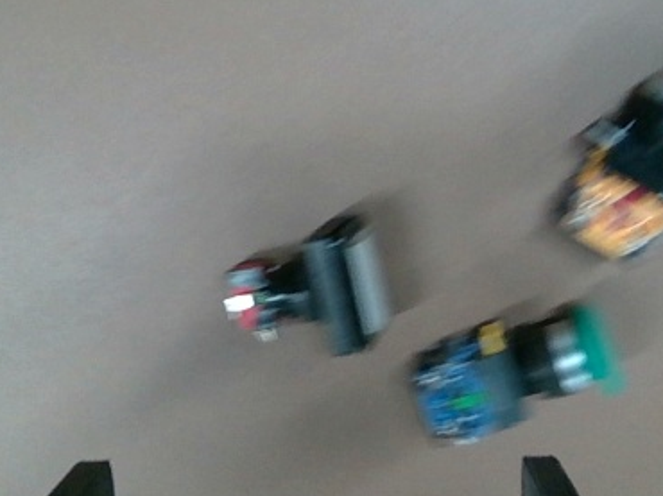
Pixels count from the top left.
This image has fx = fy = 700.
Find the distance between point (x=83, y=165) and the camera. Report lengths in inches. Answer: 11.9 inches
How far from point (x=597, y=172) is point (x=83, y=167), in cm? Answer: 21.1 centimeters
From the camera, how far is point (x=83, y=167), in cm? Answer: 30.2 centimeters
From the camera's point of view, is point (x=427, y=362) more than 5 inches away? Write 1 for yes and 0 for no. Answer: 1
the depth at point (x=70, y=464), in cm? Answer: 34.6 centimeters
